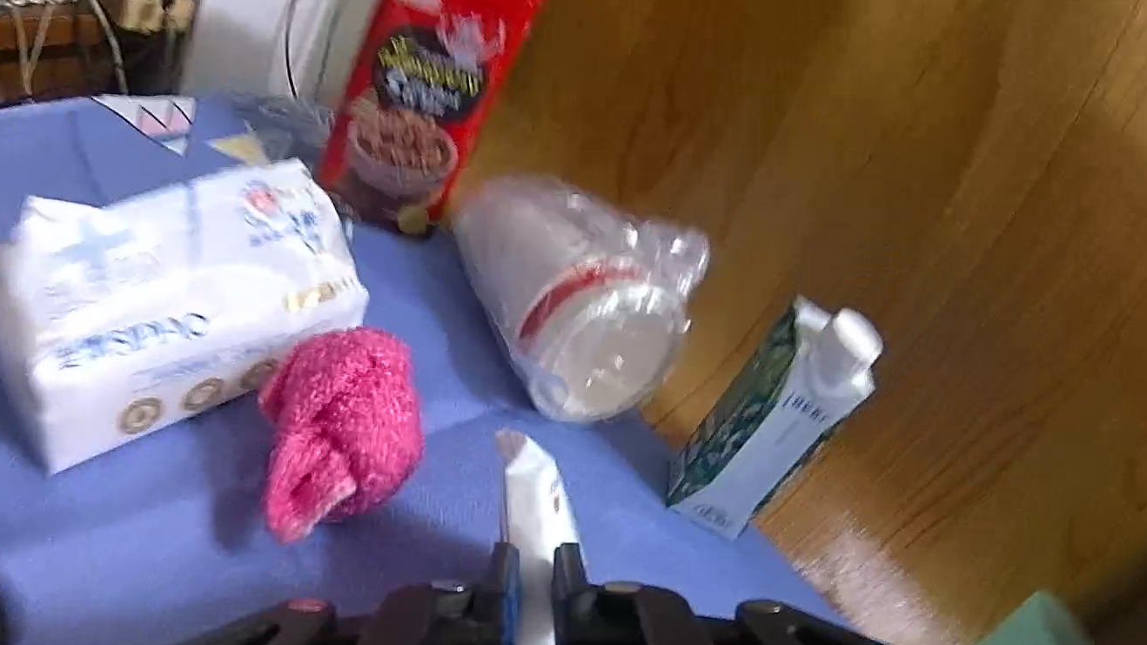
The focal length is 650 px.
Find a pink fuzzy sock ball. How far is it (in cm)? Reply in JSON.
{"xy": [343, 430], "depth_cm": 19.3}
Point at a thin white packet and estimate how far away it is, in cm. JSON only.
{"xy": [539, 534], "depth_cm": 13.0}
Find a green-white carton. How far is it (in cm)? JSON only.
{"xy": [769, 421], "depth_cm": 28.4}
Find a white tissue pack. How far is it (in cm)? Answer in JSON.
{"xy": [169, 308], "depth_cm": 19.0}
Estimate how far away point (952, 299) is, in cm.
30.3
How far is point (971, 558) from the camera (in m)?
0.32
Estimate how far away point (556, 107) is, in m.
0.44
